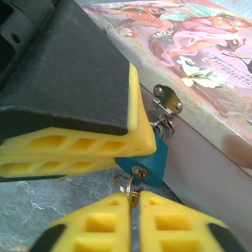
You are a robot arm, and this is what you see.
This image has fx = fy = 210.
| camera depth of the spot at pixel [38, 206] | 16.8cm |
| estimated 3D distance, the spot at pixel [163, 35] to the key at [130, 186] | 12.3cm |
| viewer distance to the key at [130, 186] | 9.2cm |
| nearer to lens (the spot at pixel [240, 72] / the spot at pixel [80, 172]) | The spot at pixel [80, 172] |
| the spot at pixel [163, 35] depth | 15.9cm |
